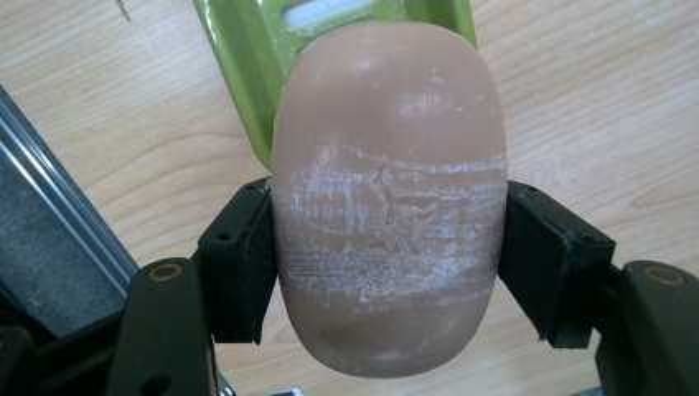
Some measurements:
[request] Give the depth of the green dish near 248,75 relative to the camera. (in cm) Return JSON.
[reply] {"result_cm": 13.7}
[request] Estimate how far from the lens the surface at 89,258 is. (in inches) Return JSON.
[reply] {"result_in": 36.9}
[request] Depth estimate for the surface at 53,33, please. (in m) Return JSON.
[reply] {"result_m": 0.158}
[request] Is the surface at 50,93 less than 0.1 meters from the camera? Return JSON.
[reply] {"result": false}
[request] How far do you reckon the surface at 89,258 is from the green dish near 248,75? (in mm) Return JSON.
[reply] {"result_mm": 1049}
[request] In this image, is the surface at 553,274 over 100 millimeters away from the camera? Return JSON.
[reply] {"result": false}
